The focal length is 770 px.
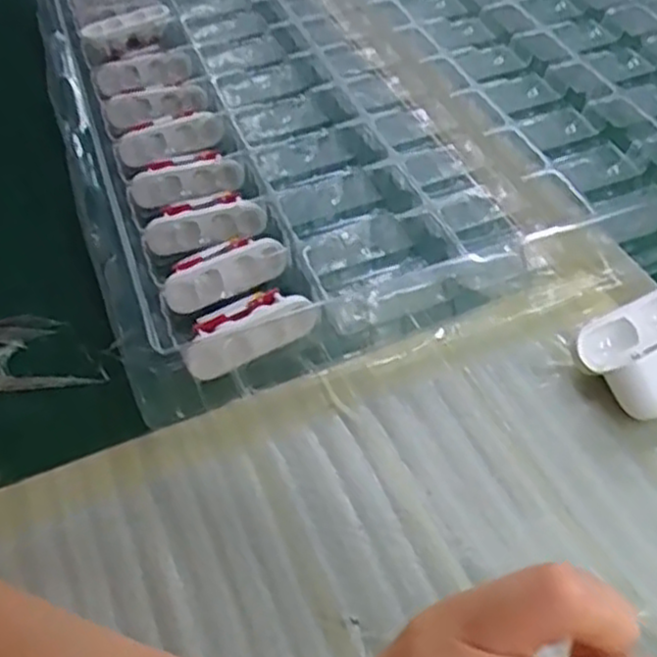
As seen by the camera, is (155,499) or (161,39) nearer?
(155,499)

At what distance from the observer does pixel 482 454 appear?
12.48 inches

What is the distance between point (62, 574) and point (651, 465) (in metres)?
0.239

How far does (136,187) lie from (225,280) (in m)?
0.092

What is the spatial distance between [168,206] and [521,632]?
337 mm

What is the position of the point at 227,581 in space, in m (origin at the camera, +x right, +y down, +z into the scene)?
(-0.038, 0.097, 0.296)

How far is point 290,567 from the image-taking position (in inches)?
11.59

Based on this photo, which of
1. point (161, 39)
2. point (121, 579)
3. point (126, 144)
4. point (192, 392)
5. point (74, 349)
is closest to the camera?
point (121, 579)

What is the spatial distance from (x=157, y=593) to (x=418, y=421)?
0.125 meters

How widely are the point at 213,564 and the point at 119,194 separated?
20.3 centimetres

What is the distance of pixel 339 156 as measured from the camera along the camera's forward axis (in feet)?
1.505

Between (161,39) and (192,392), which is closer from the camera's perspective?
(192,392)

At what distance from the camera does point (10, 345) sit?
1.248ft

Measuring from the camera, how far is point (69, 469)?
333 mm

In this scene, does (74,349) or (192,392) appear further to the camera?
(74,349)

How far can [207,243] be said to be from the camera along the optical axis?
0.404 m

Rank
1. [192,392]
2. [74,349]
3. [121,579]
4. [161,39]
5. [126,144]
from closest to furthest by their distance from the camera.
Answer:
[121,579], [192,392], [74,349], [126,144], [161,39]

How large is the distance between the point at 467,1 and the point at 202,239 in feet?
1.033

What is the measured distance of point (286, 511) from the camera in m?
0.310

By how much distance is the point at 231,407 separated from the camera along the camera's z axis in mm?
340

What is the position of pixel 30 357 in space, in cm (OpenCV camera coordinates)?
(-14.5, 1.4, 38.2)

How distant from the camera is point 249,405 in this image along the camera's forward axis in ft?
1.114

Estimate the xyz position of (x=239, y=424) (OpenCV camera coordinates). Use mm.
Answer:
(-38, 41, 335)
